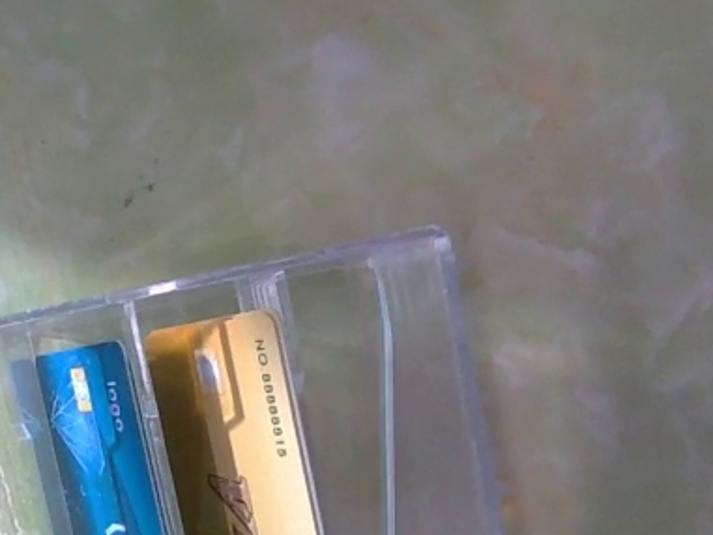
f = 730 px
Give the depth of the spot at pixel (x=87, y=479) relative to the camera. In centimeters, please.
16 centimeters
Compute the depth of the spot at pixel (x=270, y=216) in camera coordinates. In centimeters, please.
20 centimeters
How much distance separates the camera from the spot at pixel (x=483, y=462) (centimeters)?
20 centimeters
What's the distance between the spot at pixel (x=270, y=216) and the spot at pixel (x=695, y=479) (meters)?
0.14 meters
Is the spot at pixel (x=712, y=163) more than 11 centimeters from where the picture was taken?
yes
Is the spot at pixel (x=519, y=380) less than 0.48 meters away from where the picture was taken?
yes
